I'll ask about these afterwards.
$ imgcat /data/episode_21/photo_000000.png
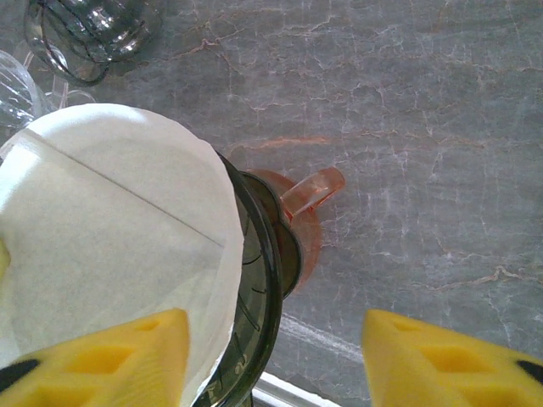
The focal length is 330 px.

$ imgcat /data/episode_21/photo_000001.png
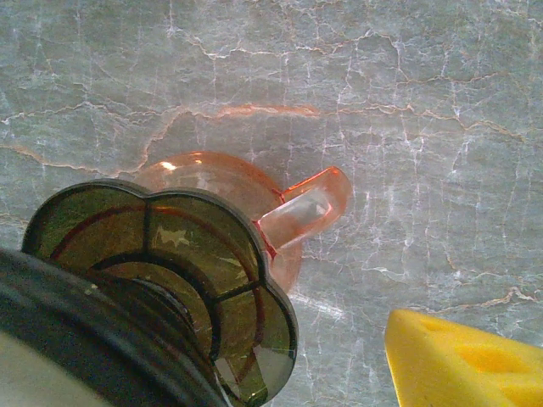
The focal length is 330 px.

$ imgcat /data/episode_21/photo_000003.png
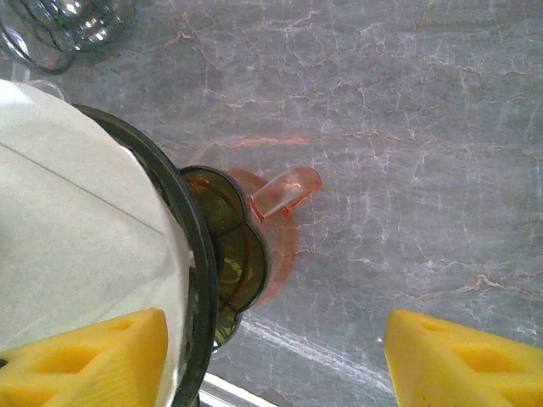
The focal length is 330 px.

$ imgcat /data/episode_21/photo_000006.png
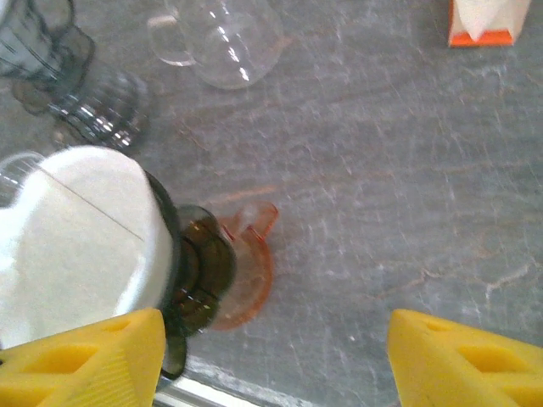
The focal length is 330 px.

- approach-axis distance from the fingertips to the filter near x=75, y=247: 7.0 centimeters
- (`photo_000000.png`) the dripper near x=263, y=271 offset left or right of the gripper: Left: 0.4 centimeters
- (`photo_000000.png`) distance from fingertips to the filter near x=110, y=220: 6.2 centimeters
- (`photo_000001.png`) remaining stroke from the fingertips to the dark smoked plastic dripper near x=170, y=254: 1.4 centimeters
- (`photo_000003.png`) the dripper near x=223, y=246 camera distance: 15.9 centimeters
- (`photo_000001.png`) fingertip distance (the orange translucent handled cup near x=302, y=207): 4.2 centimeters
